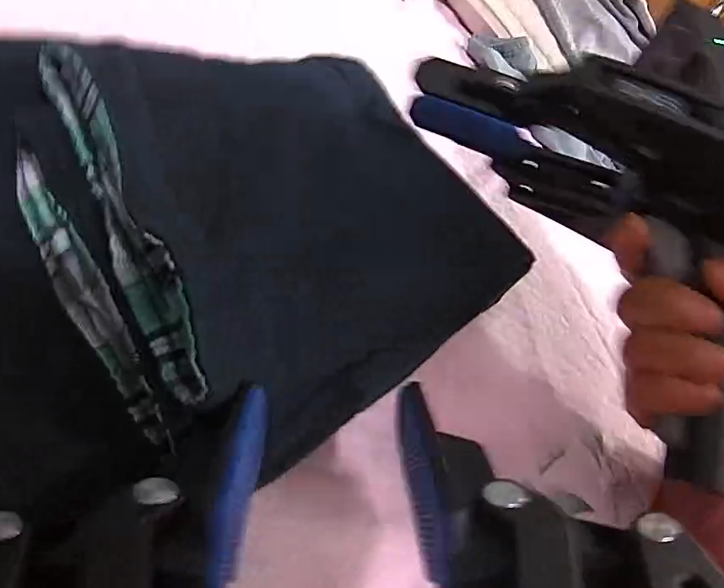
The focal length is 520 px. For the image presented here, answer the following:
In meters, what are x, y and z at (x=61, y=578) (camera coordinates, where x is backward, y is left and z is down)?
(-0.061, 0.045, 0.044)

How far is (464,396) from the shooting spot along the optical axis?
0.193 m

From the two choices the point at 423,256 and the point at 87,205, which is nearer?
the point at 87,205

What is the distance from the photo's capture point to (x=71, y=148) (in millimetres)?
123

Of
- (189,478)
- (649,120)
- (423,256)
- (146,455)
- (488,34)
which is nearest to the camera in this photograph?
(189,478)

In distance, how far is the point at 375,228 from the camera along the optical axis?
19.1cm

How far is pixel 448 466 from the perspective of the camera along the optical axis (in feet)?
0.302

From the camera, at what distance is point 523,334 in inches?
9.40

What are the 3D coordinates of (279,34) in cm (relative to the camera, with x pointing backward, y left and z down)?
(-27.7, 4.7, -15.3)

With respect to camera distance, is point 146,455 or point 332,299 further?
point 332,299

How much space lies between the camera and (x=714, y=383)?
15.1 cm

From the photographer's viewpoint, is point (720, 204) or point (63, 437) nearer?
point (63, 437)

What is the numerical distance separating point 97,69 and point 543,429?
214mm

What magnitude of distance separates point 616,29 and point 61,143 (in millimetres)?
696

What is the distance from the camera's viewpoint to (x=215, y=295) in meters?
0.133

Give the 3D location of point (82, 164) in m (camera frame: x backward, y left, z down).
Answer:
(-0.122, 0.075, -0.034)

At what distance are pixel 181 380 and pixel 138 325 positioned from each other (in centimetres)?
1.7

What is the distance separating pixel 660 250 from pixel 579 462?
98 millimetres

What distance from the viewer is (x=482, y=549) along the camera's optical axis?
2.87 inches

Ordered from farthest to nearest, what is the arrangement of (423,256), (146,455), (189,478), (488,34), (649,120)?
(488,34) → (423,256) → (649,120) → (146,455) → (189,478)

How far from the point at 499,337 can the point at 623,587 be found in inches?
6.50

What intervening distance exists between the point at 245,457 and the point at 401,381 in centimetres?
9.2

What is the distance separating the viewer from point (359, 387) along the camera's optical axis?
158 millimetres
